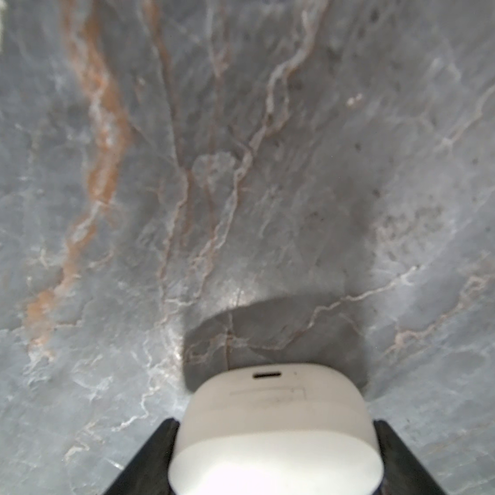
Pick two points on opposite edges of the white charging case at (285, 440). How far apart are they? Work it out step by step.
Physical size: about 5.3 cm
Opposite edges: (174, 449), (375, 434)
Size in the image = sqrt((375 - 174)^2 + (449 - 434)^2) = 202 px
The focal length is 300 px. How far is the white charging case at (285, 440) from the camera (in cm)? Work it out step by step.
Distance from the camera = focal length * physical size / size in the image = 300 * 5.3 / 202 = 7.9 cm
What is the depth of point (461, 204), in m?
0.070
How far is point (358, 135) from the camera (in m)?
0.063
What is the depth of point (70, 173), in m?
0.067
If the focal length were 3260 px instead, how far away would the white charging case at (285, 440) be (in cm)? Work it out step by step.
Distance from the camera = focal length * physical size / size in the image = 3260 * 5.3 / 202 = 85.5 cm
